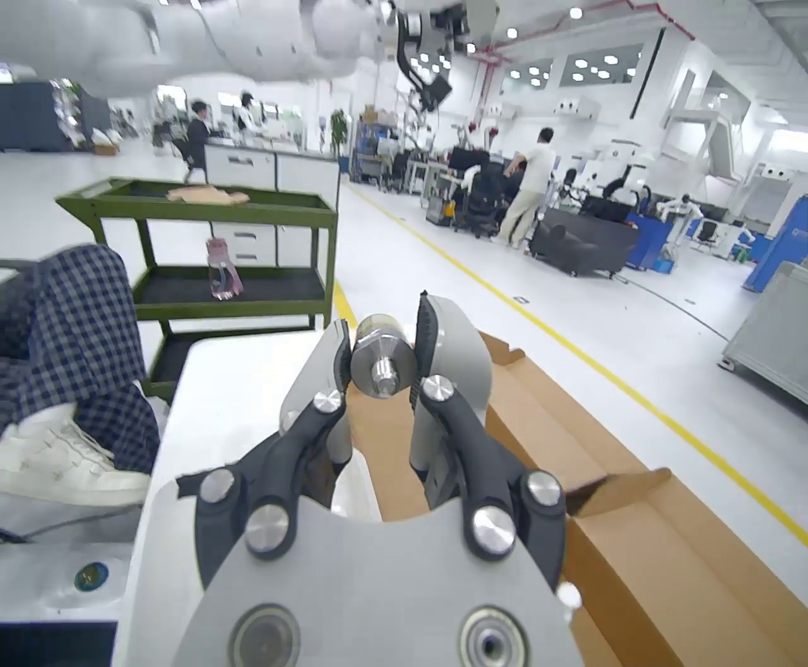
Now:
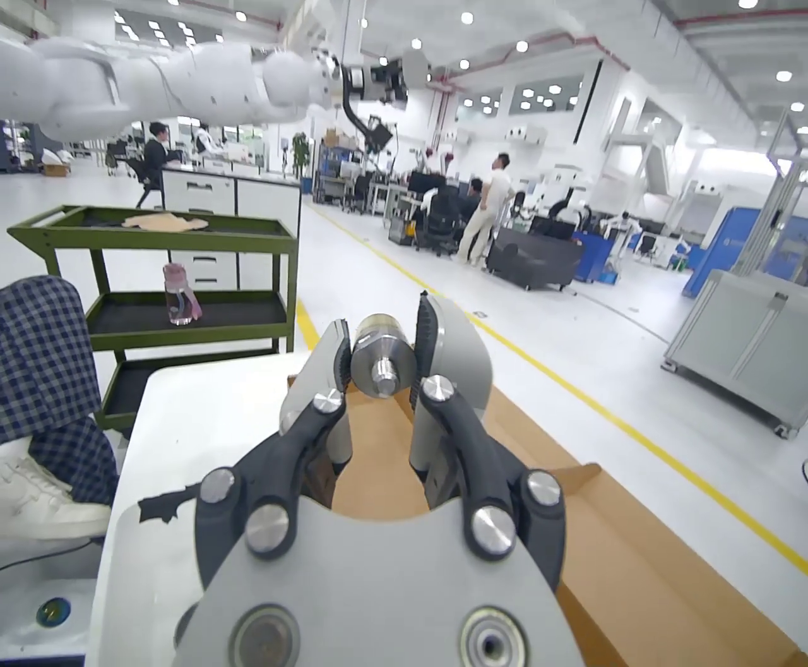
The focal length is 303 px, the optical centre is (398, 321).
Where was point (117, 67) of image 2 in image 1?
[158, 16]
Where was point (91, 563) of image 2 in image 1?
[132, 528]
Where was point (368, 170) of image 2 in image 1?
[407, 148]
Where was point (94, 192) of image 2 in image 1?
[141, 169]
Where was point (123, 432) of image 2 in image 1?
[167, 401]
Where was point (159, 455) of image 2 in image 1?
[199, 427]
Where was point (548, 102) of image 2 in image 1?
[603, 74]
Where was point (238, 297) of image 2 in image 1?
[277, 274]
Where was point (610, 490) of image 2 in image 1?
[680, 499]
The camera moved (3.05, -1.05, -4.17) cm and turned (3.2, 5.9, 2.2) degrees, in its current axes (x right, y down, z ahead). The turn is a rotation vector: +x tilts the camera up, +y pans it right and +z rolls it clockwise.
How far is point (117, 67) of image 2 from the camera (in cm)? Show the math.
Same point in image 1: (158, 16)
Lens distortion: too large to triangulate
Estimated depth ≈ 36.3 cm
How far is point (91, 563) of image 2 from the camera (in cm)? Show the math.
Same point in image 1: (132, 528)
Lens distortion: too large to triangulate
Estimated depth ≈ 48.6 cm
